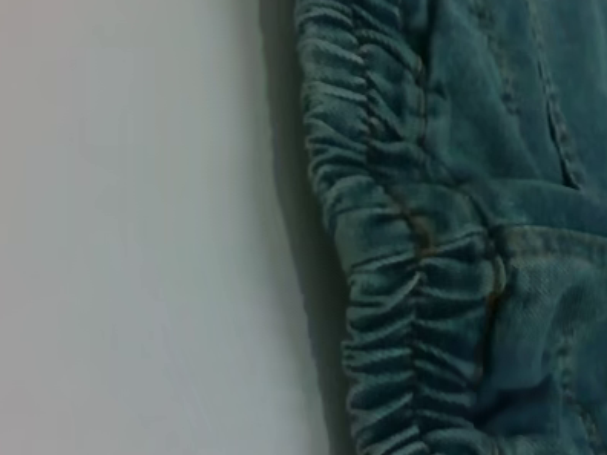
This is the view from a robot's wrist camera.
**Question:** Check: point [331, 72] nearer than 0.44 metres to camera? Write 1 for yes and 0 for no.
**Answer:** 1

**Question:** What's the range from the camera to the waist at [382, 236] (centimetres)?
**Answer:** 23.5 centimetres

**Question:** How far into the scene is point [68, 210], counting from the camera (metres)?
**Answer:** 0.205 metres

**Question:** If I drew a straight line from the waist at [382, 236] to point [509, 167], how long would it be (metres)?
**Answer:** 0.081 metres

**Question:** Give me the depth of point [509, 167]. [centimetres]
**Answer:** 29.8 centimetres

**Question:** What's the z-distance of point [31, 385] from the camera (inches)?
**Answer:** 7.4 inches

